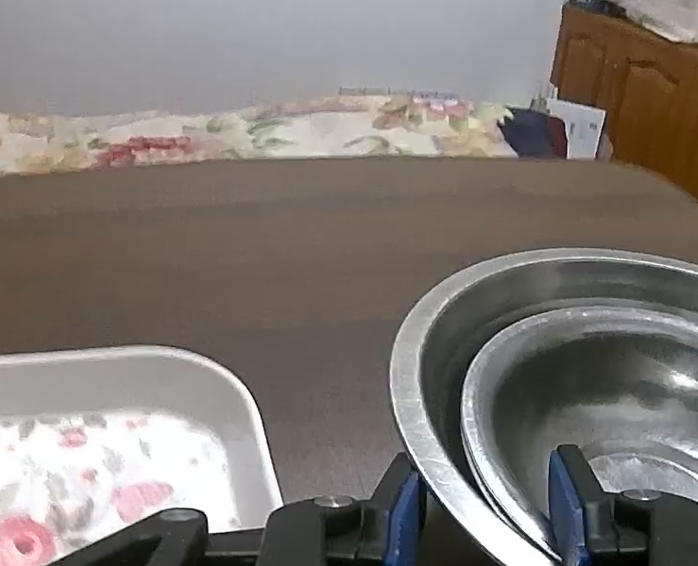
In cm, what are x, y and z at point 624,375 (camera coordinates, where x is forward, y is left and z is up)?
(21.1, -8.8, -3.0)

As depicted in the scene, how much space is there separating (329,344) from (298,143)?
43.06 inches

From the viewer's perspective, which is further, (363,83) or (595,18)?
(363,83)

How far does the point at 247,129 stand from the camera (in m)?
1.411

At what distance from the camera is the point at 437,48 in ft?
7.446

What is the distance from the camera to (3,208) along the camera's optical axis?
40.7cm

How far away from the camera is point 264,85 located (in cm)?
221.7

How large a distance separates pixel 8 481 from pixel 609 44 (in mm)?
2178

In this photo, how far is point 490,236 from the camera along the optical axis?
1.362 ft

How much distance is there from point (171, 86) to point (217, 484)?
212.6 centimetres

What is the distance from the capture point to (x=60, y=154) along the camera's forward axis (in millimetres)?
1235

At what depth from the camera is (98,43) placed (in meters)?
2.020

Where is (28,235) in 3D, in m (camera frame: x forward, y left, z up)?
(0.377, 0.188, 0.028)

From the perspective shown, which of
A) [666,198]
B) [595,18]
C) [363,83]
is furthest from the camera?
[363,83]

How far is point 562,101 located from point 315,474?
2147 mm

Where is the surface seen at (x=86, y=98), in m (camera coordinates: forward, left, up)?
(2.096, 0.866, 0.583)

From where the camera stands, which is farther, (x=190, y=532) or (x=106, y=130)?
(x=106, y=130)

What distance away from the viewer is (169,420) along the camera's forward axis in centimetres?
23.1

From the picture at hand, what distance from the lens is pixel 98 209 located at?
1.341 feet

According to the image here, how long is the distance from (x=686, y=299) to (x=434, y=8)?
2187 mm

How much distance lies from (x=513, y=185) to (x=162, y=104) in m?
1.897

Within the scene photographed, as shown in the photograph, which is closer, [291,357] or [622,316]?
[622,316]

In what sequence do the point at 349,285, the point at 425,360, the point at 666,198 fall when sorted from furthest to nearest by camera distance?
the point at 666,198 → the point at 349,285 → the point at 425,360
